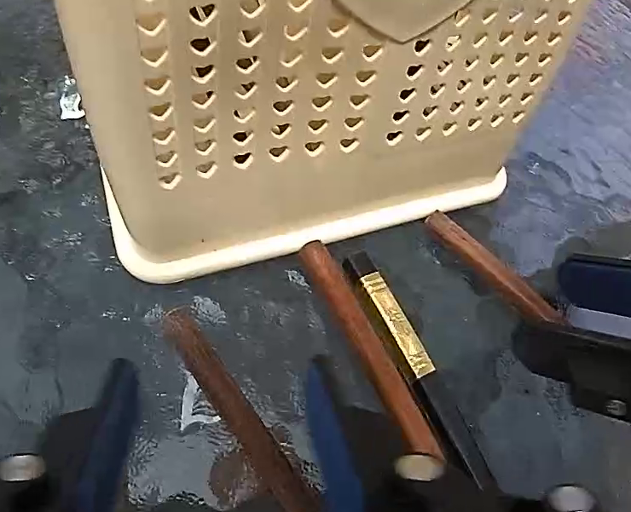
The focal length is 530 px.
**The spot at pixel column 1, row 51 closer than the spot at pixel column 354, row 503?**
No

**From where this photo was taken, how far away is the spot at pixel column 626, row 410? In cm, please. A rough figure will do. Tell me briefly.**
Approximately 10 centimeters.

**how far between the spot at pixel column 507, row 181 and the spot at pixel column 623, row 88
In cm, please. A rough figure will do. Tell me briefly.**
approx 14 centimeters

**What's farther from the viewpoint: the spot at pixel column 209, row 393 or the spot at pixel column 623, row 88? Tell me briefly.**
The spot at pixel column 623, row 88 is deeper.

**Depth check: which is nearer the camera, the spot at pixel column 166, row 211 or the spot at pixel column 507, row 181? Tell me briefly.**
The spot at pixel column 166, row 211, I think.

